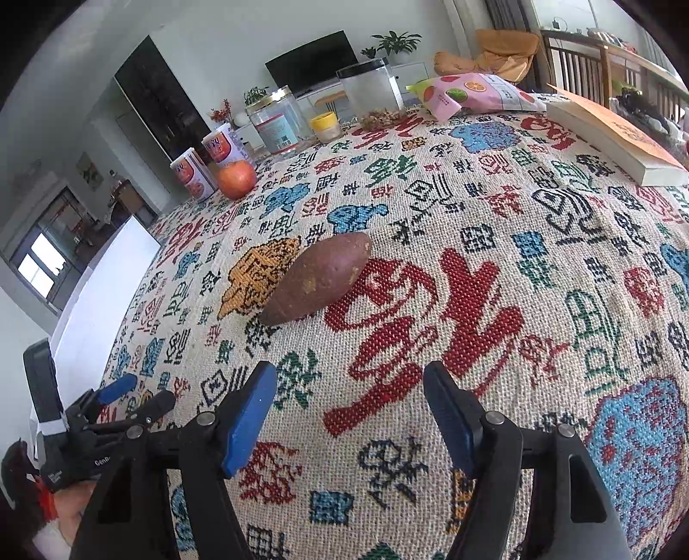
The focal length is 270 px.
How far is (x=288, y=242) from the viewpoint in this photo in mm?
251

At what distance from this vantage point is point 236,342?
19.8cm

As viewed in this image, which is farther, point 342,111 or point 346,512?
point 342,111

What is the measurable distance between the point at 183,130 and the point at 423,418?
11.896ft

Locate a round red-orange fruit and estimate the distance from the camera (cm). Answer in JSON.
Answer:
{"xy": [236, 179], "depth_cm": 36.3}

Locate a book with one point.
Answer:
(616, 142)

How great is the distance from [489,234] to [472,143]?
16.1 cm

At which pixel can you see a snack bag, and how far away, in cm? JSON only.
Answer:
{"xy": [474, 95], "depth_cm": 26.1}

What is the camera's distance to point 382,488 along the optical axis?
0.338 feet

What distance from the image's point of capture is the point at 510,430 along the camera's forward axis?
0.062m

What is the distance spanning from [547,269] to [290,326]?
18.0 centimetres

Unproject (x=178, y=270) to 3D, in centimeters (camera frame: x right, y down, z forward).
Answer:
(-25.1, -3.9, 33.5)

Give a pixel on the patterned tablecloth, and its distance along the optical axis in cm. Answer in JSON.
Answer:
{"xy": [474, 280], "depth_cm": 15.1}

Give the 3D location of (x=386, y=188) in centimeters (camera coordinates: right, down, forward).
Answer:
(3.7, -10.6, 24.3)

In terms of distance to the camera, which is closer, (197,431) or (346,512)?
(197,431)

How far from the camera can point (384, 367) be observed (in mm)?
142

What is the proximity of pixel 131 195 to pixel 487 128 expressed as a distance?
14.941 ft

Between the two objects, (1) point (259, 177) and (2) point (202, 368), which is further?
(1) point (259, 177)

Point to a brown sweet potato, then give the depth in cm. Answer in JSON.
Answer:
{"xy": [317, 280], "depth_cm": 16.1}

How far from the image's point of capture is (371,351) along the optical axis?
0.497ft

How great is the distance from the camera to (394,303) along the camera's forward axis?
164 mm

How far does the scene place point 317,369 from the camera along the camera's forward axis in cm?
15.7
